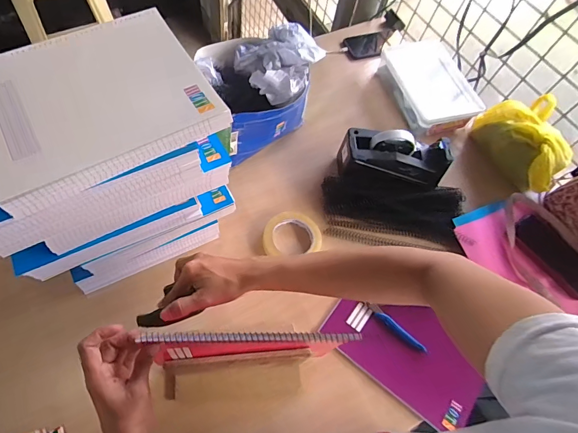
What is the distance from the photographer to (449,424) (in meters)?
0.589

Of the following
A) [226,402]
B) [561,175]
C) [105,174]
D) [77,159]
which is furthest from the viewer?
[561,175]

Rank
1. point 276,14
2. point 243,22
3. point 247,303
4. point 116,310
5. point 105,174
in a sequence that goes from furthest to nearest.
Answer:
1. point 243,22
2. point 276,14
3. point 116,310
4. point 247,303
5. point 105,174

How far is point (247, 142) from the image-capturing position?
68.9 centimetres

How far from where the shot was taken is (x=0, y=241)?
0.352 meters

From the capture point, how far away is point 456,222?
75.1 cm

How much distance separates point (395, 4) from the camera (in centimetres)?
103.7

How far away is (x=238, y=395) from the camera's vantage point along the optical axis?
0.540 m

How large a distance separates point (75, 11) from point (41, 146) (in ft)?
6.410

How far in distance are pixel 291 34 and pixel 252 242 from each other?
401 mm

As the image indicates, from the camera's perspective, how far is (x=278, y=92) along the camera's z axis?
674 mm

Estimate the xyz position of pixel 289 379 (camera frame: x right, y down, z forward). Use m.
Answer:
(-0.001, 0.255, 0.562)

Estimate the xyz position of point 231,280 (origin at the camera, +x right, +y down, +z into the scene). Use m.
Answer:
(-0.069, 0.076, 0.418)

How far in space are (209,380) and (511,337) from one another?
423 mm

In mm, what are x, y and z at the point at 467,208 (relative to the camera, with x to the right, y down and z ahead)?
(359, -16, 772)

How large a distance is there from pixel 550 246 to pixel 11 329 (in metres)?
1.092

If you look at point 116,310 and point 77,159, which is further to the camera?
point 116,310

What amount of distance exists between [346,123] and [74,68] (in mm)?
587

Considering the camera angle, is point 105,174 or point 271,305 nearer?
point 105,174

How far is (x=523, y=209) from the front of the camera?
0.829 m

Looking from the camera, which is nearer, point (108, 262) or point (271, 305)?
point (108, 262)

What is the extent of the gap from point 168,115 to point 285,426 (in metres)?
0.472

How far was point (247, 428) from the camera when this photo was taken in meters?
0.530
